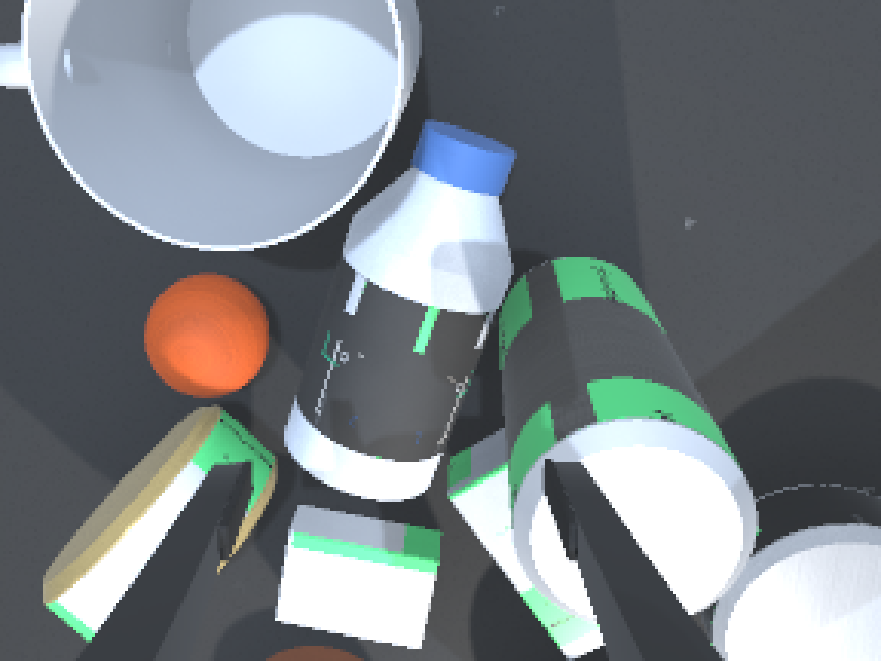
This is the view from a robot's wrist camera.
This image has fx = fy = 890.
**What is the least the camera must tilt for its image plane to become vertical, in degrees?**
Approximately 69 degrees.

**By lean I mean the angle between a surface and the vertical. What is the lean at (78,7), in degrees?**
Approximately 1 degree.

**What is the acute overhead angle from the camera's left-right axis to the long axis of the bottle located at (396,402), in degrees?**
Approximately 71 degrees.

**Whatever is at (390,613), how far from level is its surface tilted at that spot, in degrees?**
Approximately 0 degrees.

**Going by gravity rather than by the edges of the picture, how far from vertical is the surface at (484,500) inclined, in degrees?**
Approximately 89 degrees.

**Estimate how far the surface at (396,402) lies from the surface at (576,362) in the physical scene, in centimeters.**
Approximately 7cm.

